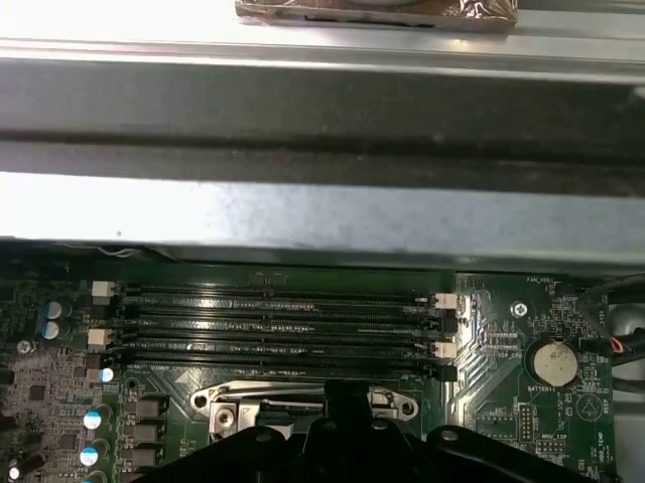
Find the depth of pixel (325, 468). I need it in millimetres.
roughly 89 millimetres
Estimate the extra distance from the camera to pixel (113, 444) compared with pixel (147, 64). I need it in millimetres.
roughly 138 millimetres
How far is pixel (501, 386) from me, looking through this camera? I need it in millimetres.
roughly 183 millimetres
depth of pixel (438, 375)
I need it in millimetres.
roughly 168 millimetres
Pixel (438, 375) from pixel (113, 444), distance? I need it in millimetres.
roughly 147 millimetres
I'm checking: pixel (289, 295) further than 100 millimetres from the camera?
yes
